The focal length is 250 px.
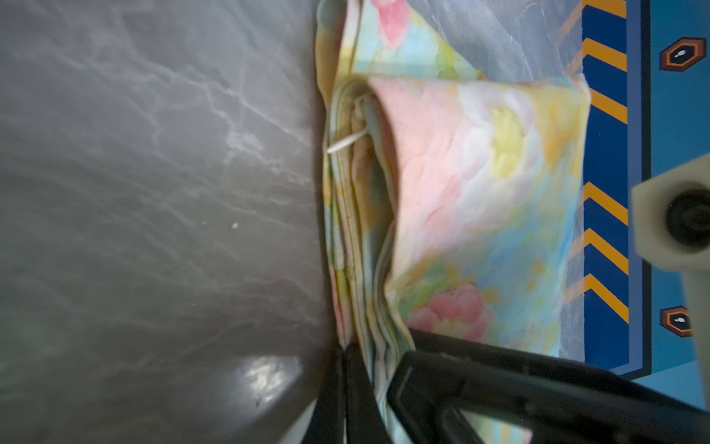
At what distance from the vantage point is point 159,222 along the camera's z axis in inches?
2.52

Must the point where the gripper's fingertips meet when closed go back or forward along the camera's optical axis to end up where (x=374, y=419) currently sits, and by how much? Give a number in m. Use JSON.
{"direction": "back", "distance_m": 0.033}

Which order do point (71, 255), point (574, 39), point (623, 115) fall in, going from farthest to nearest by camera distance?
point (623, 115) → point (574, 39) → point (71, 255)

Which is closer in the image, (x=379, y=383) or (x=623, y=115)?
(x=379, y=383)

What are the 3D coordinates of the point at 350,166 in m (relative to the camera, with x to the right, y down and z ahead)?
(0.001, -0.017, 0.088)

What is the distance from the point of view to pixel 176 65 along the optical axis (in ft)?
0.216

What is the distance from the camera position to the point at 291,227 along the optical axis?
0.285 ft

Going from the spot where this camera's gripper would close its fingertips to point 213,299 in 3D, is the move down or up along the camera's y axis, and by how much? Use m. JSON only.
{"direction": "up", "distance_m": 0.029}

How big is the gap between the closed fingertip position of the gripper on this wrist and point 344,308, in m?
0.019

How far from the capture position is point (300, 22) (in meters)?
0.087

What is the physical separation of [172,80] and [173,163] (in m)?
0.020

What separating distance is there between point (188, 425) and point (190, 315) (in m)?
0.028

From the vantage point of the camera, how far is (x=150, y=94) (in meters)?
0.063

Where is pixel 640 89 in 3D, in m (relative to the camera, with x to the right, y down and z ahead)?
(0.495, -0.201, 0.417)

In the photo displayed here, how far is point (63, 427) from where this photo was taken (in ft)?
0.176

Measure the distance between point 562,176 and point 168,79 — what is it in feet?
0.560

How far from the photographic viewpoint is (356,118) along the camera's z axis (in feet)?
0.277

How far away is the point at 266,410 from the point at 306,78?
107mm

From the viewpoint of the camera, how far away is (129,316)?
6.0 cm

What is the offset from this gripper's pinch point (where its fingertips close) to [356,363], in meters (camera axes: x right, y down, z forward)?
(0.004, -0.006, -0.013)

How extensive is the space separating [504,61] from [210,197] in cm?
24.5

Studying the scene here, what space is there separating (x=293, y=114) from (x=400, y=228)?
0.170ft

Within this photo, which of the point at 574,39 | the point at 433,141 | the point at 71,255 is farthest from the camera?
the point at 574,39

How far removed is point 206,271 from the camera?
0.070 meters

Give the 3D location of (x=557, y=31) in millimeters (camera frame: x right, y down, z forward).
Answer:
(269, -220, 314)

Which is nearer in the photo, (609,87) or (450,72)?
(450,72)

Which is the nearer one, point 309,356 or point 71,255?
point 71,255
